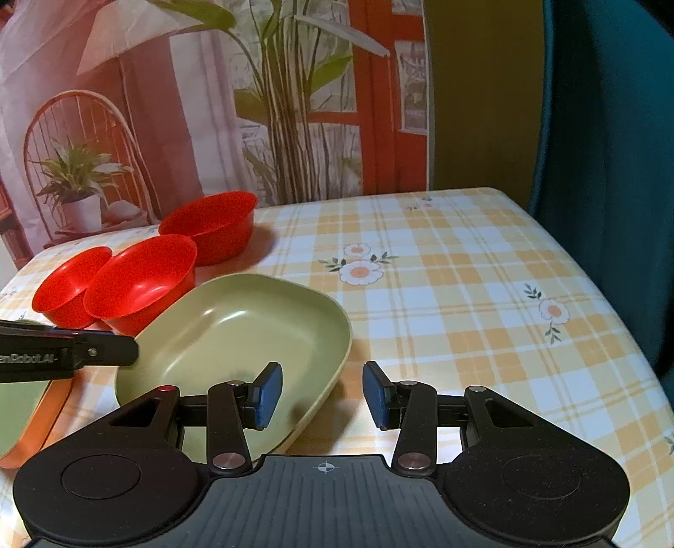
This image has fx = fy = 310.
Which of these two is further from the camera: the point at x=113, y=80, the point at x=316, y=314? That's the point at x=113, y=80.
The point at x=570, y=214 — depth in centimeters? It's about 29.5cm away.
camera to the point at x=580, y=199 distance pls
Report lengths in centimeters. 26.3cm, roughly.
For this image, determine the depth of the point at x=371, y=164. Report lengths in centimeters. The camera is 46.3cm from the point at x=371, y=164.
